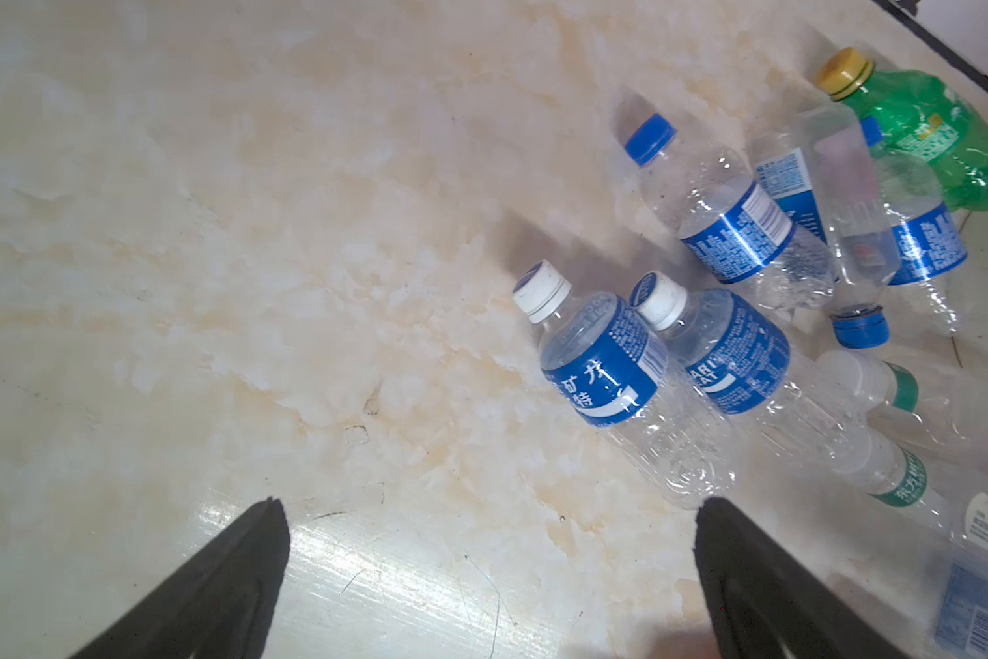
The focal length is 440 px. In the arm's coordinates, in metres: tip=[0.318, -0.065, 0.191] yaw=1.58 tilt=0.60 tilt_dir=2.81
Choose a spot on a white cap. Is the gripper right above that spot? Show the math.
White cap: pixel (542, 287)
Going straight down, the gripper lands at: (417, 398)
Error right in the picture ≈ 0.066 m
Error up in the picture ≈ 0.061 m
Picture right, in the arm's axes = (cos(yaw), sin(yaw)) = (cos(1.58), sin(1.58)) = (-0.009, 1.000)
Picture up, in the arm's axes = (-sin(yaw), cos(yaw)) = (-1.000, -0.009)
Move = error right × picture right + error up × picture up = 0.066 × (-0.009, 1.000) + 0.061 × (-1.000, -0.009) = (-0.062, 0.065) m
New position = tip + move = (0.318, -0.065) + (-0.062, 0.065) = (0.256, 0.000) m
Length of the move = √((-0.062)² + 0.065²) = 0.090 m
Lined up (within 0.02 m)? 0.090 ≥ 0.02, so no
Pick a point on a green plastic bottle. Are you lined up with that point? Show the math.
Green plastic bottle: pixel (933, 127)
Going straight down, the gripper lands at: (417, 398)
Error right in the picture ≈ 0.363 m
Error up in the picture ≈ 0.171 m
Picture right, in the arm's axes = (cos(yaw), sin(yaw)) = (cos(1.58), sin(1.58)) = (-0.009, 1.000)
Picture up, in the arm's axes = (-sin(yaw), cos(yaw)) = (-1.000, -0.009)
Move = error right × picture right + error up × picture up = 0.363 × (-0.009, 1.000) + 0.171 × (-1.000, -0.009) = (-0.174, 0.361) m
New position = tip + move = (0.318, -0.065) + (-0.174, 0.361) = (0.144, 0.296) m
Length of the move = √((-0.174)² + 0.361²) = 0.401 m
Lined up (within 0.02 m)? 0.401 ≥ 0.02, so no
